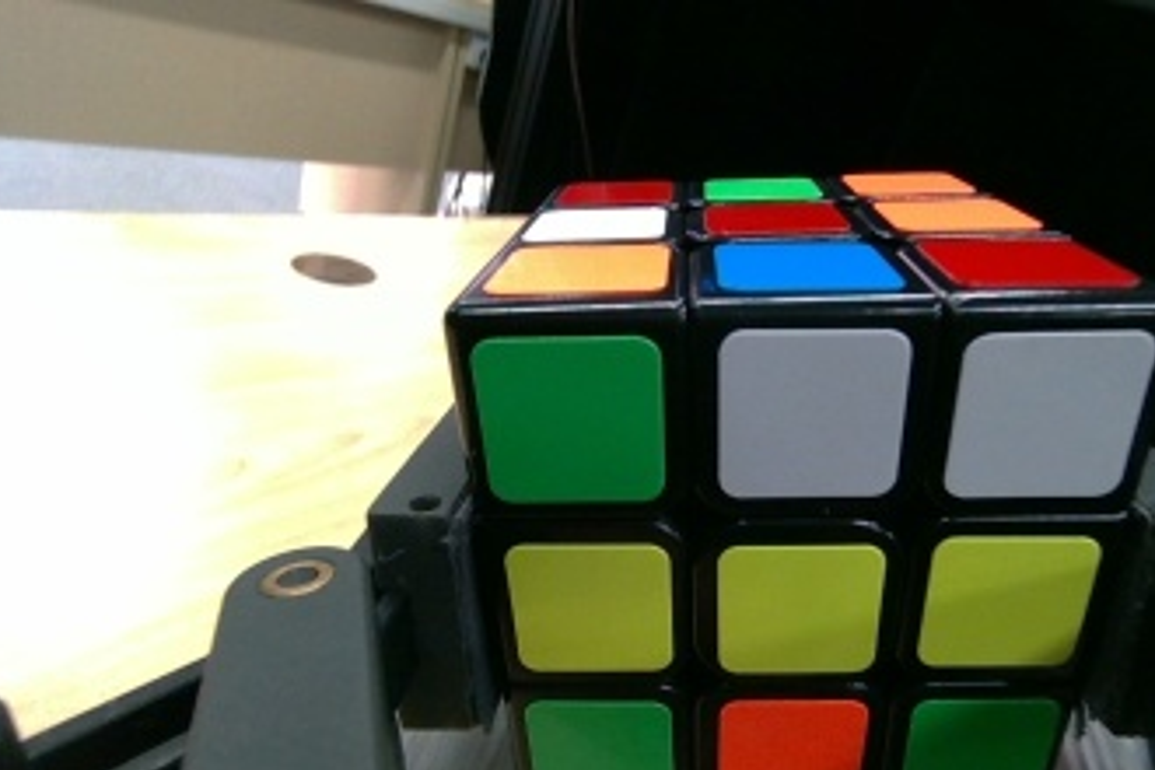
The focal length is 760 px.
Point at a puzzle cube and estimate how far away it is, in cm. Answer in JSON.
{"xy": [803, 470], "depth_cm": 7.2}
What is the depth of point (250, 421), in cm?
31.4
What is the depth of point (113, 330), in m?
0.336
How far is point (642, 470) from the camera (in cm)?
7.3
